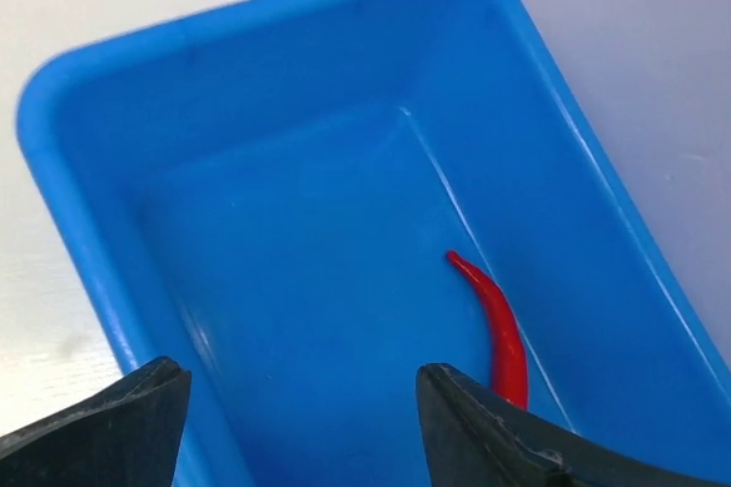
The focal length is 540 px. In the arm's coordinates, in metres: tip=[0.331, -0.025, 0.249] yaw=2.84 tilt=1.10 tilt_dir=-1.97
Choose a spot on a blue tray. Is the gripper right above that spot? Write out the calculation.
Blue tray: pixel (279, 144)
Where the gripper would land: (240, 396)
Offset right in the picture ≈ 0.024 m
Offset up in the picture ≈ 0.195 m
Picture right, in the arm's axes = (cos(yaw), sin(yaw)) = (cos(2.84), sin(2.84)) = (-0.955, 0.297)
Picture up, in the arm's axes = (-sin(yaw), cos(yaw)) = (-0.297, -0.955)
Move = offset right × picture right + offset up × picture up = 0.024 × (-0.955, 0.297) + 0.195 × (-0.297, -0.955) = (-0.081, -0.179) m
New position = tip + move = (0.331, -0.025) + (-0.081, -0.179) = (0.250, -0.204) m
Distance to move = √((-0.081)² + (-0.179)²) = 0.196 m
Lined up (within 0.02 m)? 0.196 ≥ 0.02, so no
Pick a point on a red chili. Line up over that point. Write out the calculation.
Red chili: pixel (507, 347)
Where the gripper would land: (240, 396)
Offset right in the picture ≈ 0.195 m
Offset up in the picture ≈ 0.037 m
Picture right, in the arm's axes = (cos(yaw), sin(yaw)) = (cos(2.84), sin(2.84)) = (-0.955, 0.297)
Picture up, in the arm's axes = (-sin(yaw), cos(yaw)) = (-0.297, -0.955)
Move = offset right × picture right + offset up × picture up = 0.195 × (-0.955, 0.297) + 0.037 × (-0.297, -0.955) = (-0.197, 0.023) m
New position = tip + move = (0.331, -0.025) + (-0.197, 0.023) = (0.134, -0.002) m
Distance to move = √((-0.197)² + 0.023²) = 0.198 m
Lined up before moving (within 0.02 m)? 0.198 ≥ 0.02, so no
